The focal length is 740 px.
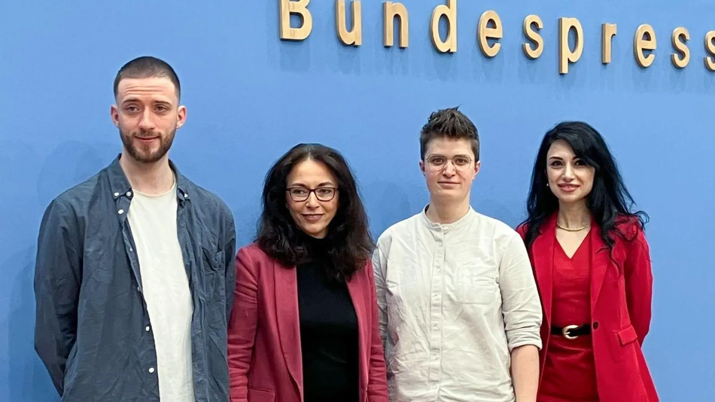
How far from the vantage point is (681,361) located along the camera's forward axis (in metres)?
2.87

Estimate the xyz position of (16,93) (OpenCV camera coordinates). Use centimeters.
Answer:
(-86, -27, 187)

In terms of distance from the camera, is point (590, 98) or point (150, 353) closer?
point (150, 353)

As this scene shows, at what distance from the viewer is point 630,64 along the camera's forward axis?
273cm

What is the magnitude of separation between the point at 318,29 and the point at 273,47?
156 mm

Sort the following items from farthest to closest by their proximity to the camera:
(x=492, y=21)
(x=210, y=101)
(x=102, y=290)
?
(x=492, y=21) → (x=210, y=101) → (x=102, y=290)

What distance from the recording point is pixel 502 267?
2.01m

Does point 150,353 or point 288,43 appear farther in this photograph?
point 288,43

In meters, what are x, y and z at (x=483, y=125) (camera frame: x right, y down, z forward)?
(0.42, -0.25, 2.50)

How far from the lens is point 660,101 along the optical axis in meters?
2.79

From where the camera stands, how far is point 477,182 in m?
2.51

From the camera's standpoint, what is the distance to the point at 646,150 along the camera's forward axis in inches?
109

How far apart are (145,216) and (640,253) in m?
1.44

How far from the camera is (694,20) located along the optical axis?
2.84 metres

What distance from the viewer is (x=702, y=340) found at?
2914mm

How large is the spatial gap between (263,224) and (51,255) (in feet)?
1.77

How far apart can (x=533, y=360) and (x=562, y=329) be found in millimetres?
225

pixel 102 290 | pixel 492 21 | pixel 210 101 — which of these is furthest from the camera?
pixel 492 21

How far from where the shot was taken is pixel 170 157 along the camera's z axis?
204cm

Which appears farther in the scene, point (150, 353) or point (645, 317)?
point (645, 317)

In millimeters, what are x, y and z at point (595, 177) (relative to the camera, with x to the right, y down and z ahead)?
(713, -72, 2227)

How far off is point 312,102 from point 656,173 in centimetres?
140

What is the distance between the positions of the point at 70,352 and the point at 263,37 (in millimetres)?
1014
